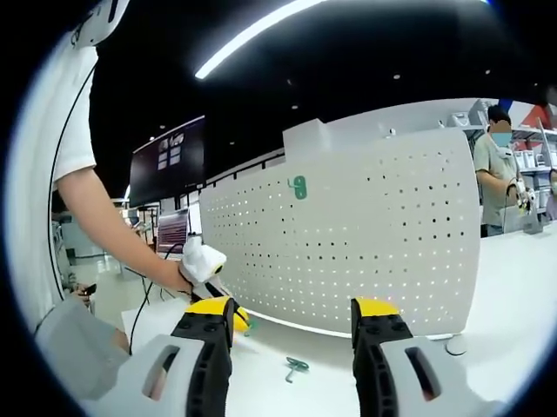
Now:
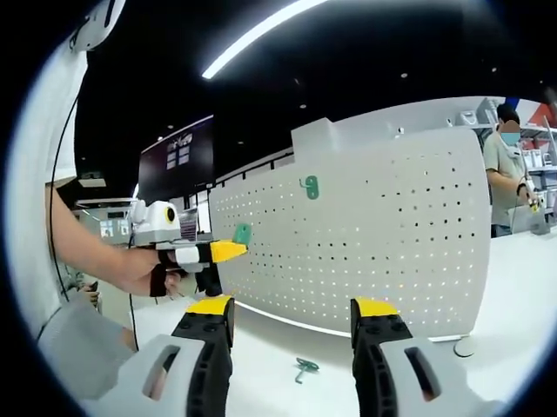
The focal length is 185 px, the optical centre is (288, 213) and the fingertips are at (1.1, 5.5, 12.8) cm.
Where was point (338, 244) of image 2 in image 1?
[327, 244]
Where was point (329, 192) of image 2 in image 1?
[318, 192]
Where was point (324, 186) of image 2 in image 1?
[312, 186]
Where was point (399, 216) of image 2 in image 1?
[387, 216]
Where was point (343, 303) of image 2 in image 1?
[332, 302]
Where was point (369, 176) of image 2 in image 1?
[358, 176]
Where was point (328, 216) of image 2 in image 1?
[317, 216]
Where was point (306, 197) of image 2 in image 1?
[295, 197]
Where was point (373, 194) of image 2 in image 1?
[362, 194]
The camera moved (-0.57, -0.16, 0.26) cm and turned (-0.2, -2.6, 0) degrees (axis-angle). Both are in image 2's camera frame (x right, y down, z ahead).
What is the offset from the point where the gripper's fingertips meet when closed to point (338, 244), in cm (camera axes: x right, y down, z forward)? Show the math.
In image 1: (327, 244)
Lens distortion: small
With the camera's turn undone = (327, 244) rotated by (0.2, 2.6, 0) degrees = (336, 244)
Shift in x = 336 - 338 = -2 px, too small to triangulate
Depth: about 32.2 cm
Right of the camera: about 9.1 cm
Down from the camera: about 5.6 cm
Offset = (right, down, depth) - fingertips = (9.1, 5.6, 32.2) - (1.1, 5.5, 12.8) = (8.0, 0.1, 19.4) cm
Is that point where the fingertips would close? no
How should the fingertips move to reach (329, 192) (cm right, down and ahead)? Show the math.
In image 1: (318, 192)
Lens distortion: small
With the camera's turn undone = (318, 192) rotated by (0.2, 2.6, 0) degrees = (327, 191)
Shift in x = 327 - 329 = -2 px, too small to triangulate
Depth: about 32.7 cm
Right of the camera: about 7.4 cm
Down from the camera: about -3.8 cm
Offset = (right, down, depth) - fingertips = (7.4, -3.8, 32.7) - (1.1, 5.5, 12.8) = (6.3, -9.3, 19.9) cm
Is that point where the fingertips would close? no
